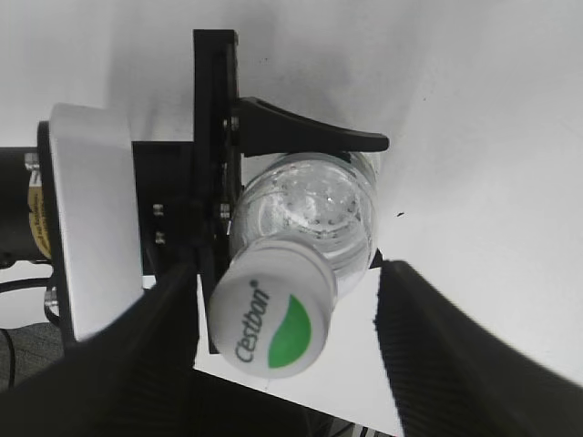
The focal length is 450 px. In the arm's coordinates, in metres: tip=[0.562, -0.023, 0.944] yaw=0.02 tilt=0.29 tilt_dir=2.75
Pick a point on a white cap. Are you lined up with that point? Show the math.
White cap: at (271, 300)
Going straight down, the gripper lands at: (289, 295)
Gap right in the picture ≈ -0.002 m
Gap up in the picture ≈ 0.004 m
Picture right, in the arm's axes = (cos(yaw), sin(yaw)) = (cos(0.02), sin(0.02)) = (1.000, 0.020)
Picture up, in the arm's axes = (-sin(yaw), cos(yaw)) = (-0.020, 1.000)
Move = gap right × picture right + gap up × picture up = -0.002 × (1.000, 0.020) + 0.004 × (-0.020, 1.000) = (-0.002, 0.004) m
Target = tip + move = (0.562, -0.023) + (-0.002, 0.004) = (0.560, -0.019) m
Distance to move = √((-0.002)² + 0.004²) = 0.004 m
Lined up (within 0.02 m)? 0.004 < 0.02, so yes
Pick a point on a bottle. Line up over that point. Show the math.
Bottle: at (304, 223)
Going straight down, the gripper lands at: (289, 295)
Gap right in the picture ≈ -0.005 m (as if seen from straight overhead; perspective puts the point's pixel right of the landing spot)
Gap up in the picture ≈ 0.004 m
Picture right, in the arm's axes = (cos(yaw), sin(yaw)) = (cos(0.02), sin(0.02)) = (1.000, 0.020)
Picture up, in the arm's axes = (-sin(yaw), cos(yaw)) = (-0.020, 1.000)
Move = gap right × picture right + gap up × picture up = -0.005 × (1.000, 0.020) + 0.004 × (-0.020, 1.000) = (-0.005, 0.004) m
Target = tip + move = (0.562, -0.023) + (-0.005, 0.004) = (0.557, -0.019) m
Distance to move = √((-0.005)² + 0.004²) = 0.006 m
Lined up to begin with (within 0.02 m)? 0.006 < 0.02, so yes
